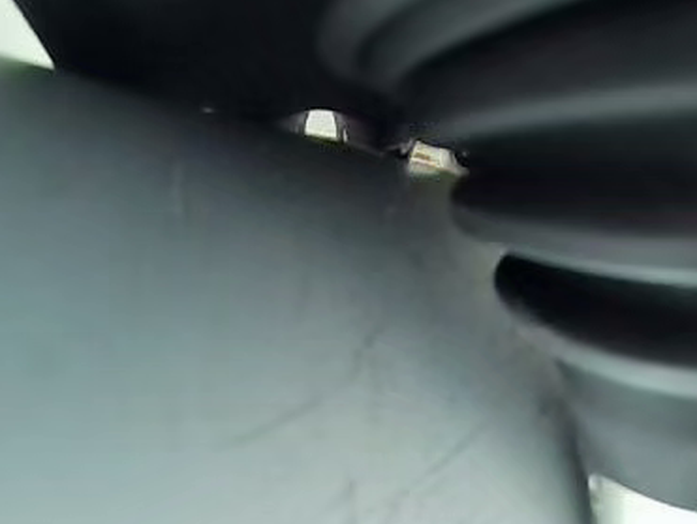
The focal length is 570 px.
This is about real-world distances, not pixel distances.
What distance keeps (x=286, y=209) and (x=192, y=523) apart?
0.127 feet

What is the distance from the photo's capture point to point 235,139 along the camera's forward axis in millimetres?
78

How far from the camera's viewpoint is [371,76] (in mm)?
73

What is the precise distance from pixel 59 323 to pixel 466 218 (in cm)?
4.7

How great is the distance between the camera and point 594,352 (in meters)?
0.059

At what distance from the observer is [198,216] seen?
0.231 feet

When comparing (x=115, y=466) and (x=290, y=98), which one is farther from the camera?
(x=290, y=98)

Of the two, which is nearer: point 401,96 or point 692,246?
point 692,246

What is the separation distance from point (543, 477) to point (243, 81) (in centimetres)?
6.9

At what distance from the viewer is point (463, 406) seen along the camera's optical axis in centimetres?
7.4

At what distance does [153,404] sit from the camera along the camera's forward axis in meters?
0.062

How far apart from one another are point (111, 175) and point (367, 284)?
33mm

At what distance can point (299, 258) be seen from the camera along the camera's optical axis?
72 millimetres

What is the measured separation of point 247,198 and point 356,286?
0.018 metres

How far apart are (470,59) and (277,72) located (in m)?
0.029

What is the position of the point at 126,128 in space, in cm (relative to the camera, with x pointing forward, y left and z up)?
(7.4, 2.7, 1.6)

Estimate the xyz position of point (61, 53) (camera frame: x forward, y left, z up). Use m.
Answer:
(0.081, 0.038, 0.028)

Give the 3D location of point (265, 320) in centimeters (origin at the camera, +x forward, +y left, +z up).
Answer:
(6.8, 1.0, -0.7)

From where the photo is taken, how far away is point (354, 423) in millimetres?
68

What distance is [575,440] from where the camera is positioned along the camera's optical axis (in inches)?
3.11

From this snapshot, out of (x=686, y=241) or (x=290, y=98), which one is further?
(x=290, y=98)
